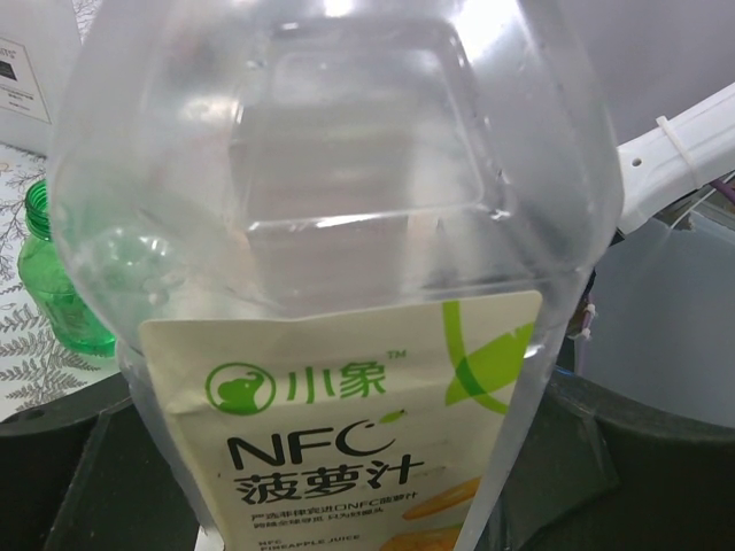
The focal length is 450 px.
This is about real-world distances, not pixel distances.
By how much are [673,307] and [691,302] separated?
4.2 centimetres

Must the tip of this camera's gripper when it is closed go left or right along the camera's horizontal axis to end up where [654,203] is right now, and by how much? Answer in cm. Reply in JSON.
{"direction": "right", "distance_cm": 24.6}

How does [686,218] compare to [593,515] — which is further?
[686,218]

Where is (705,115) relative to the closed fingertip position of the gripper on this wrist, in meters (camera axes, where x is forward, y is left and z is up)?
(0.187, -0.264, 0.142)

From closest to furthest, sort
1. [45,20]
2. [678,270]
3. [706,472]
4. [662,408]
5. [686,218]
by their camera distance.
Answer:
[706,472] < [45,20] < [662,408] < [678,270] < [686,218]

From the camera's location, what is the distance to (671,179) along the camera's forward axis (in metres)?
0.352

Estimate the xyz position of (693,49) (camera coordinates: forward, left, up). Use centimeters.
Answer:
(55.1, -41.4, 28.4)

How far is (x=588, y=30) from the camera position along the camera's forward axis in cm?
55.2

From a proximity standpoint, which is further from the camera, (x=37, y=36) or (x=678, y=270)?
(x=678, y=270)

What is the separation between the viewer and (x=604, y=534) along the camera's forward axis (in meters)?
0.071

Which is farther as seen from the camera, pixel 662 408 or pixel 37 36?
pixel 662 408

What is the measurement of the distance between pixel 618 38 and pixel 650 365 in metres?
0.403

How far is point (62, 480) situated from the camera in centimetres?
6.3

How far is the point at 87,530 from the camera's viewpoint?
2.82 inches

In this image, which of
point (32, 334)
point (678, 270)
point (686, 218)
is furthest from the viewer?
point (686, 218)

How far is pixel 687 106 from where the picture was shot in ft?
1.978

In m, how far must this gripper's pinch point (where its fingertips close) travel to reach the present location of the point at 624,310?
0.519

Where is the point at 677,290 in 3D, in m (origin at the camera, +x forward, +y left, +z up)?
(0.604, -0.432, -0.015)

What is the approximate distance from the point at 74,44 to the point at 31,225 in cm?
19.6

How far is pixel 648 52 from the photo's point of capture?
0.562 metres

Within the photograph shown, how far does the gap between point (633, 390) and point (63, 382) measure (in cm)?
54.4

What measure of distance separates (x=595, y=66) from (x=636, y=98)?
8.0 cm

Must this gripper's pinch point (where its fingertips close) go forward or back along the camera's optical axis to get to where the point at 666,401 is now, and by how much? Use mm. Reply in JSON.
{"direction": "forward", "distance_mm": 349}

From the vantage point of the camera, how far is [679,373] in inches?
20.77

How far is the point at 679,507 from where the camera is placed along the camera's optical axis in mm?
56

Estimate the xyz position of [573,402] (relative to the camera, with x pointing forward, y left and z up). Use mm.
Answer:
(84, -40, -23)

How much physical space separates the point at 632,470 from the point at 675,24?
2.197 ft
